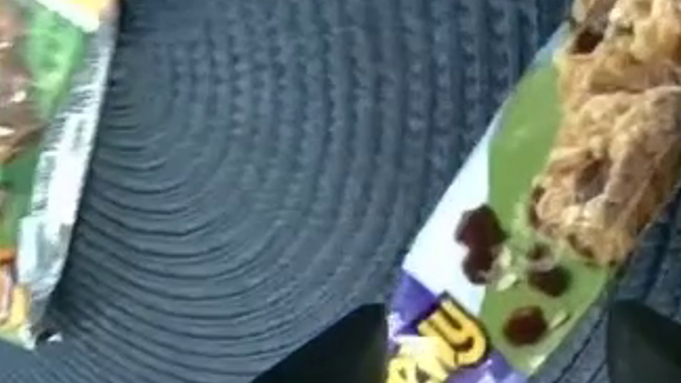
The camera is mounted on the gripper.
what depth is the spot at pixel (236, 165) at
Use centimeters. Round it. 15
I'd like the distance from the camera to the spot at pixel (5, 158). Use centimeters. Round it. 17
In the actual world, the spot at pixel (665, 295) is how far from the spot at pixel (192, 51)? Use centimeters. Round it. 10
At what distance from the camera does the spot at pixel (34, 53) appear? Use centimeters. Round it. 15
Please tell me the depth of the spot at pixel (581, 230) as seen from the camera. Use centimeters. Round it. 9
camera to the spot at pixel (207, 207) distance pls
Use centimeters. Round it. 16
